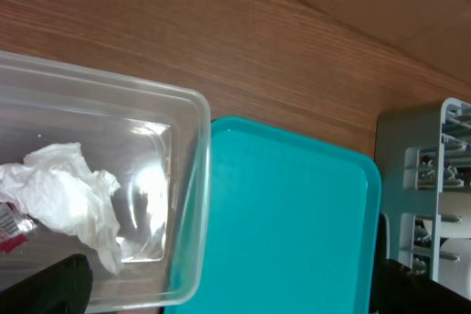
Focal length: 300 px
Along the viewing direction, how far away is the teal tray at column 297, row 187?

around 16.6 in

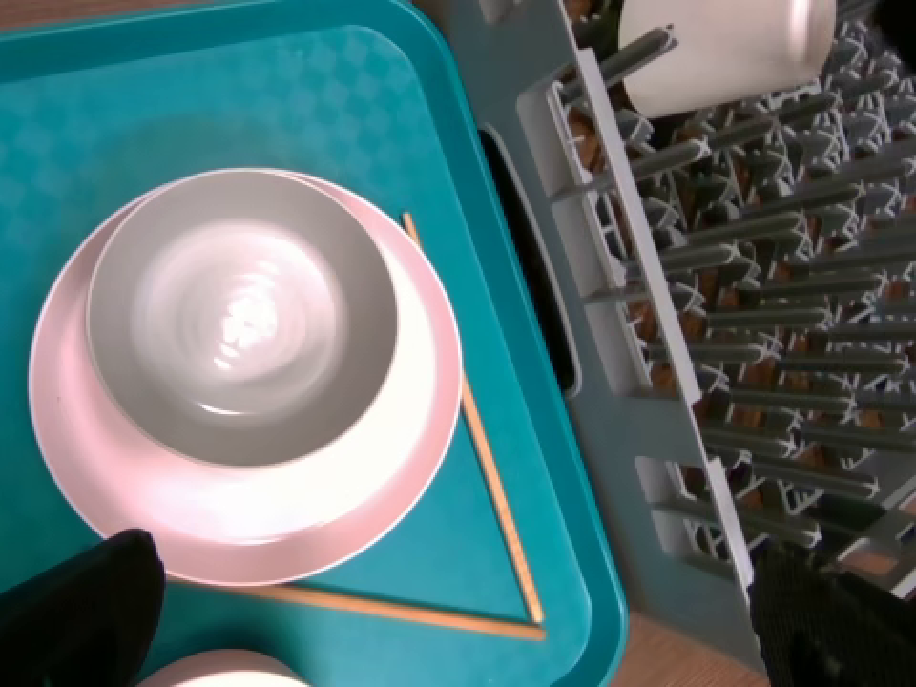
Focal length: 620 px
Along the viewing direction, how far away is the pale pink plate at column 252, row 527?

around 11.4 in

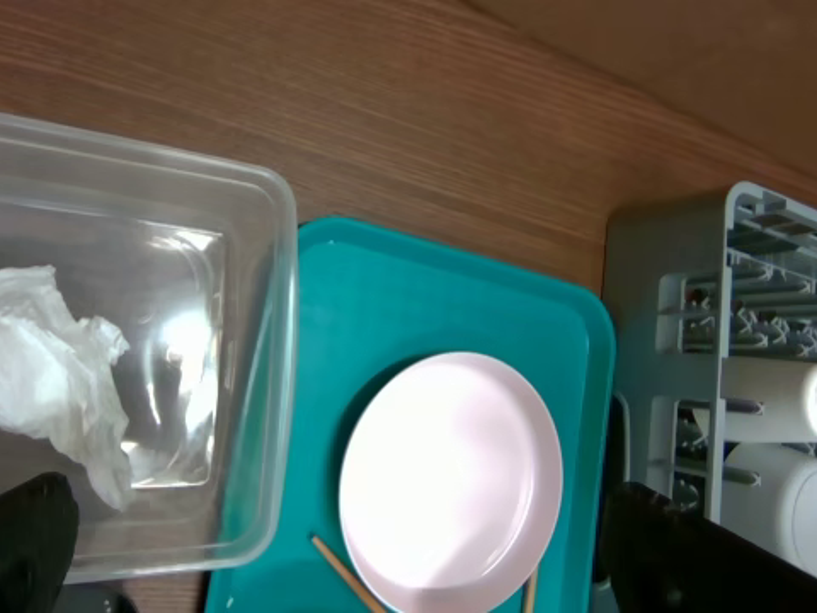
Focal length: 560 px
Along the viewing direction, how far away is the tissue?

around 10.1 in

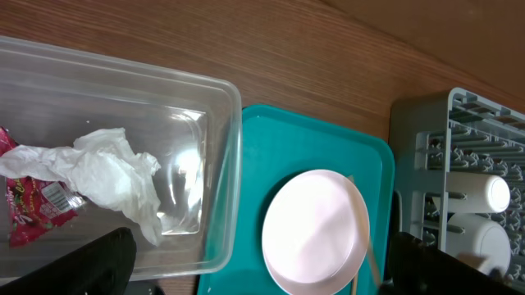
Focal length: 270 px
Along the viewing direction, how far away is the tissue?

around 10.1 in

